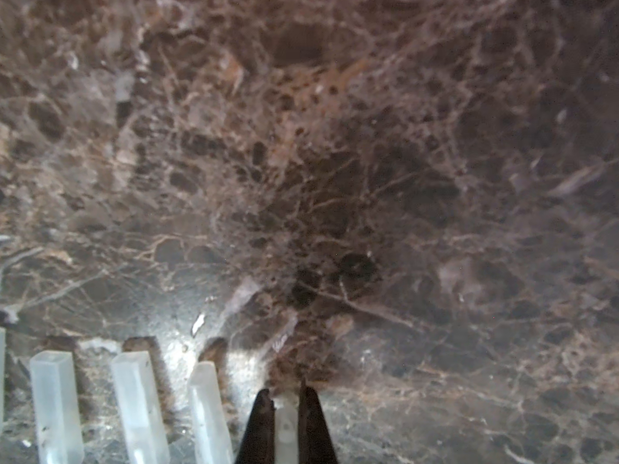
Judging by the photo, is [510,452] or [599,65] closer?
[599,65]

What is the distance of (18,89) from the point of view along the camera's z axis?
7.2 cm

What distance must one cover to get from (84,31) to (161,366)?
95mm

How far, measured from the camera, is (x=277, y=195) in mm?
83

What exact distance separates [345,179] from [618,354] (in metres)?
0.10

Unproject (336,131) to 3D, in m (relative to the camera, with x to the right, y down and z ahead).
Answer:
(0.007, -0.025, 0.079)

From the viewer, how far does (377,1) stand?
7.2 cm

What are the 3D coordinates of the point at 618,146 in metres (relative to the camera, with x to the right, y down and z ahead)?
(0.078, -0.020, 0.084)

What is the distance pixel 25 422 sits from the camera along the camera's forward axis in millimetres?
101

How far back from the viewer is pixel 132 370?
0.09 meters

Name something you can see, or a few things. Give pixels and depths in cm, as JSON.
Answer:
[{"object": "translucent cap", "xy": [285, 424], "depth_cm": 10.2}]

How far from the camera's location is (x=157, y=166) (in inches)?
3.11

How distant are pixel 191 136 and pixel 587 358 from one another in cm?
13.6

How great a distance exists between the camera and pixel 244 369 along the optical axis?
0.10m

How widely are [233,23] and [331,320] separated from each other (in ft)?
0.27

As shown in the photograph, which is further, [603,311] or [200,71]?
[603,311]

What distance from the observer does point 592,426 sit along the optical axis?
108 millimetres
